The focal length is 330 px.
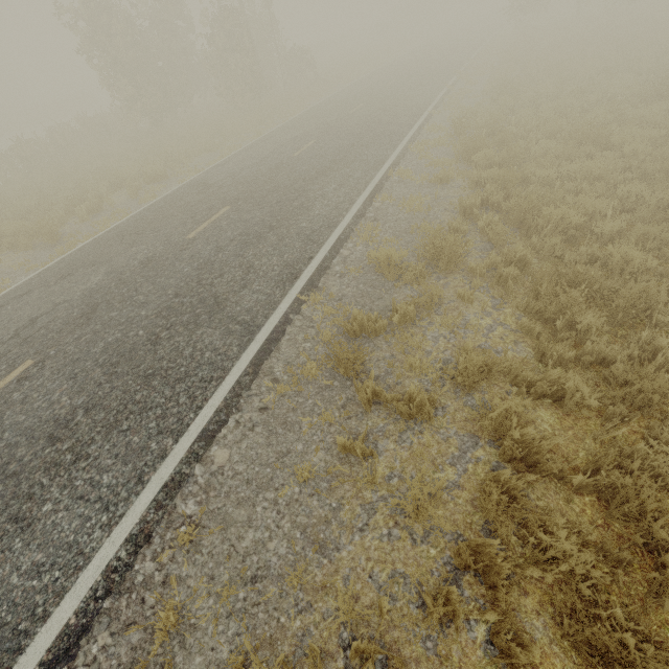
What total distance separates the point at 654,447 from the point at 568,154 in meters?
8.47

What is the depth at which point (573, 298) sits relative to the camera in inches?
178

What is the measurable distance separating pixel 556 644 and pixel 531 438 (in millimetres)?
1574

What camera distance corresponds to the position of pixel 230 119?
1953 cm

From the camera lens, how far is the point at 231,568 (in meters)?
3.18

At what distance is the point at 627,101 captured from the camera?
10.7 meters

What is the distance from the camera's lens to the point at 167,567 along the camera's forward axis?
3270mm

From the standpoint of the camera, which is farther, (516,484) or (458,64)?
(458,64)

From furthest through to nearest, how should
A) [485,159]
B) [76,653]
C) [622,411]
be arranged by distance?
1. [485,159]
2. [622,411]
3. [76,653]

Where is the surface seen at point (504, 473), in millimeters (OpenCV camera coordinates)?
(1625, 1325, 3199)

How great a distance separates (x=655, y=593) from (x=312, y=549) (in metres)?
2.86

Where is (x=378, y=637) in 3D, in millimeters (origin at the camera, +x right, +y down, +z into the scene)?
(354, 2414, 2668)

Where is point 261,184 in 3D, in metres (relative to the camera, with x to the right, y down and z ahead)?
(-2.21, -4.57, 10.20)

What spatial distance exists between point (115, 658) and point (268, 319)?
4.12 metres

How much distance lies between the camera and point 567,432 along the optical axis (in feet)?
12.3

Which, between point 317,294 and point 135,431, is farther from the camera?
point 317,294

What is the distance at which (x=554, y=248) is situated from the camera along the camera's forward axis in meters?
6.30

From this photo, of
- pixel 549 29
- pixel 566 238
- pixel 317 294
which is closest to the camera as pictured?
pixel 317 294

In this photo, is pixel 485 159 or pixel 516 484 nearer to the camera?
pixel 516 484

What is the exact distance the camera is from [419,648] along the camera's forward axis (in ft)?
8.49

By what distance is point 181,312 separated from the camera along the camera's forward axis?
19.6 feet
